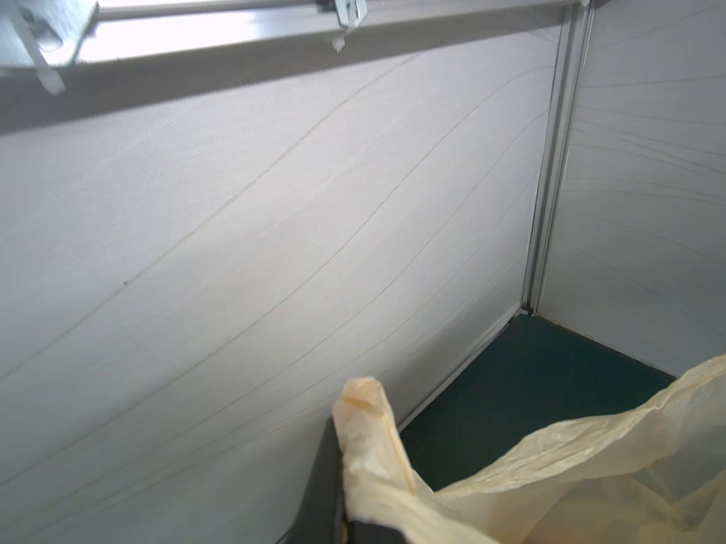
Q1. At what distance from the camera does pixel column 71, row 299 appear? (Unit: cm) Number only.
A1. 18

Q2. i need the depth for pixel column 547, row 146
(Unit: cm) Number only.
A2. 58

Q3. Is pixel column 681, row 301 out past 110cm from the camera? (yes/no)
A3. No.

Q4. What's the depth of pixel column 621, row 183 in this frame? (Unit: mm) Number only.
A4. 541

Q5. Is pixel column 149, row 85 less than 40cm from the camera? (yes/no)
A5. Yes.

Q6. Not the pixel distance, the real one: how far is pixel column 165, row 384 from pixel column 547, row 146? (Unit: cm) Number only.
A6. 67

